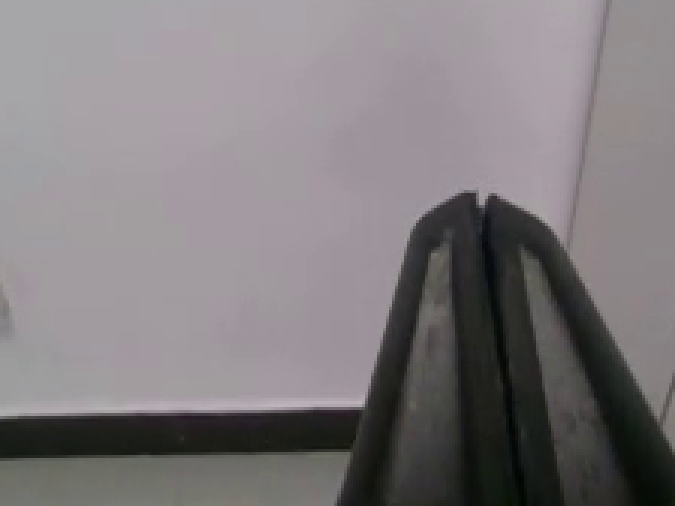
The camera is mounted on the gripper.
Find out if the spot at pixel [209, 447] is farther than 2m from the camera
Answer yes or no. no
Assess if the spot at pixel [649, 254] is at a larger distance from the camera than the spot at pixel [185, 233]. Answer yes or no. no
What is the direct line distance between the spot at pixel [185, 233] and the spot at pixel [649, 254]? A rough figure will do. 0.38m
What is the true 3D distance from the spot at pixel [230, 118] to the spot at pixel [22, 396]? A rough figure will do. 0.37m
Give me the depth of the spot at pixel [351, 308]. A rough figure will do. 0.86m
What's the distance from my viewpoint to the spot at pixel [230, 118]? A rough figure will do. 0.74m
What's the 3D distance the spot at pixel [351, 308] to the spot at pixel [134, 143]? A rough figure will do. 0.24m
